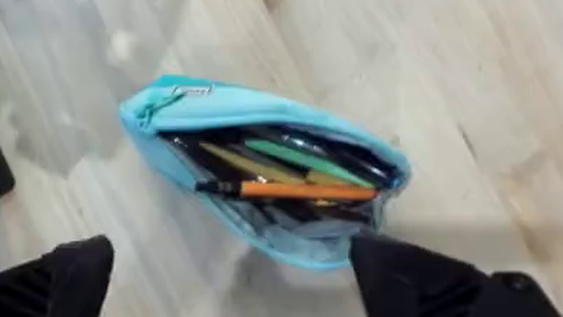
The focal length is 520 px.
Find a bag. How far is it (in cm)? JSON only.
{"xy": [192, 103], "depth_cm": 38.5}
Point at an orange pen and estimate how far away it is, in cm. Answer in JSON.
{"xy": [315, 188], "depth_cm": 39.1}
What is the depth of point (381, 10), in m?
0.43
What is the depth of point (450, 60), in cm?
42.1
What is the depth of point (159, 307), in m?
0.48
